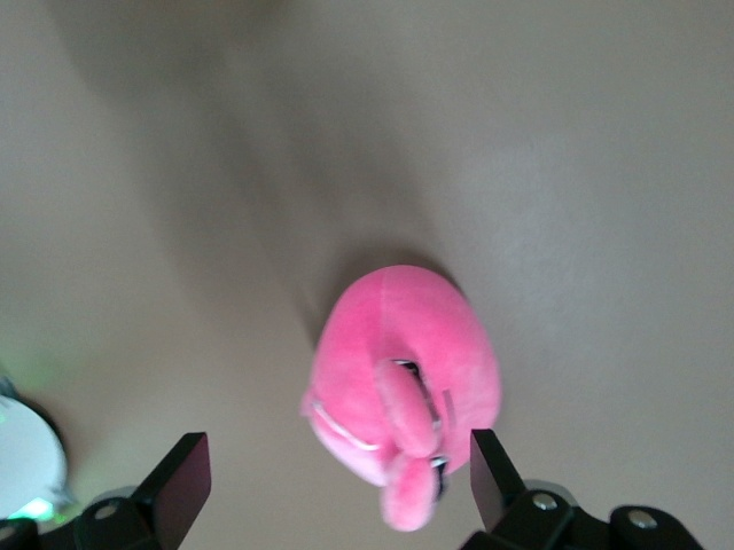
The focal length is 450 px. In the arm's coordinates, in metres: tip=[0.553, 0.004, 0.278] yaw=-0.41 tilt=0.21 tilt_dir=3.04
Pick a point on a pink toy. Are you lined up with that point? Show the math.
Pink toy: at (406, 372)
Spot straight below the gripper: (399, 315)
Error right in the picture ~ 0.011 m
Error up in the picture ~ -0.023 m
Picture right, in the arm's axes = (cos(yaw), sin(yaw)) = (cos(-0.41), sin(-0.41)) = (0.917, -0.399)
Picture up, in the arm's axes = (-sin(yaw), cos(yaw)) = (0.399, 0.917)
Move = error right * picture right + error up * picture up = 0.011 * (0.917, -0.399) + (-0.023) * (0.399, 0.917) = (0.001, -0.025) m
Goal = tip + move = (0.553, 0.004) + (0.001, -0.025) = (0.554, -0.021) m
Length of the move = sqrt(0.001**2 + (-0.025)**2) = 0.025 m
Lined up (within 0.02 m)? 0.025 >= 0.02, so no
